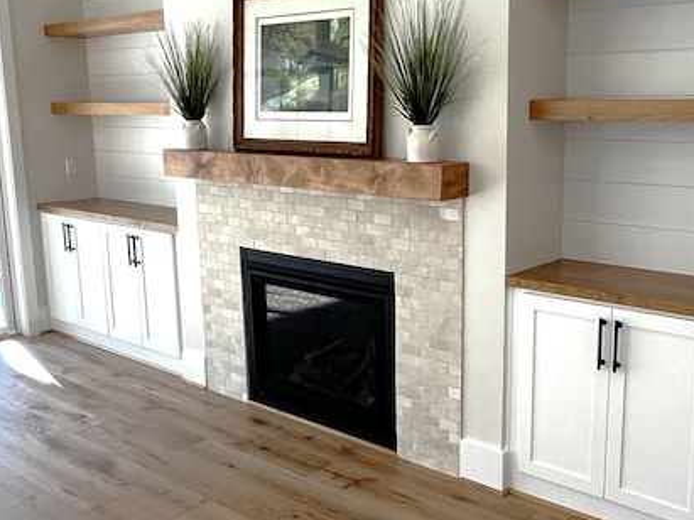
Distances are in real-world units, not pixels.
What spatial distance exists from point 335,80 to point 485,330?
1260 millimetres

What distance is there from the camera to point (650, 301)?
264 cm

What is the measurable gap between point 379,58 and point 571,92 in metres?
0.81

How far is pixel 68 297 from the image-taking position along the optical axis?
17.8 ft

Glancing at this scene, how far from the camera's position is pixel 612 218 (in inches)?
124

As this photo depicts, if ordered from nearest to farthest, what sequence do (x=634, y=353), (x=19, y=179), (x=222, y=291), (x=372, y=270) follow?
(x=634, y=353), (x=372, y=270), (x=222, y=291), (x=19, y=179)

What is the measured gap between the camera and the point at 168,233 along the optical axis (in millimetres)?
4512

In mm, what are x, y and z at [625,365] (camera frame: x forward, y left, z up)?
(2764, -989, -375)

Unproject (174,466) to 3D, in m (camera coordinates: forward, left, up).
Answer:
(3.54, 0.75, -0.90)

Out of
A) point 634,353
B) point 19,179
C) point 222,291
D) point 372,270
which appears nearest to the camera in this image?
point 634,353

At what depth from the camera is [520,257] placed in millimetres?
3104

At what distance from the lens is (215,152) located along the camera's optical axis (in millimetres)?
3900

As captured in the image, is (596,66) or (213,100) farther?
(213,100)

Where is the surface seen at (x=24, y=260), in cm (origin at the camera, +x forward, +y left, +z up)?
(547, 214, 0)

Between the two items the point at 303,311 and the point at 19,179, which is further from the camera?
the point at 19,179

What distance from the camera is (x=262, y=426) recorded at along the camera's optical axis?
12.9 ft

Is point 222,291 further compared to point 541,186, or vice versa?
point 222,291

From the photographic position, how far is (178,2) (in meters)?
4.18

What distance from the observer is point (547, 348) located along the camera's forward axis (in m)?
2.97

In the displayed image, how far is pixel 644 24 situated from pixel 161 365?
130 inches

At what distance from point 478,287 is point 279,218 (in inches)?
45.8

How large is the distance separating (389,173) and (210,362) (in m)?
1.82

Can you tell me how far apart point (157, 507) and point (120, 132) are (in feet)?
9.87
